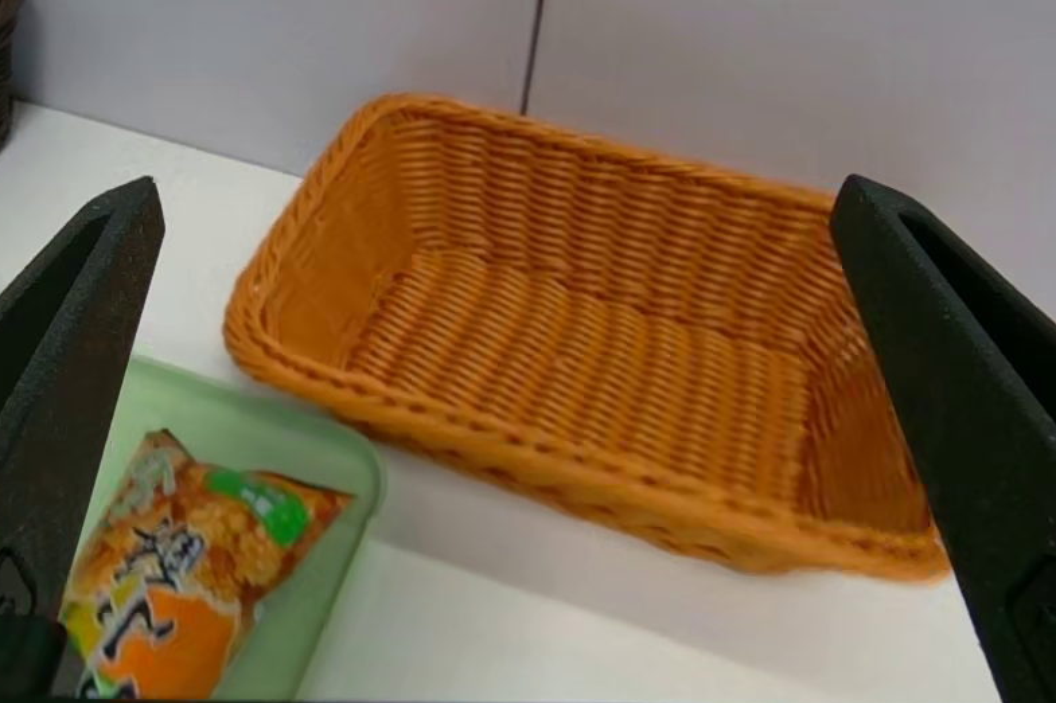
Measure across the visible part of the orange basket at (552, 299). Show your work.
Physical size ≈ 18.0 cm
Edge pixels: (568, 513), (659, 156)
Size in pixels = sqrt((659 - 568)^2 + (513 - 156)^2) = 368 px
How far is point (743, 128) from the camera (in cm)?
43.3
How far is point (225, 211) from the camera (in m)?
0.531
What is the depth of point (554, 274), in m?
0.489
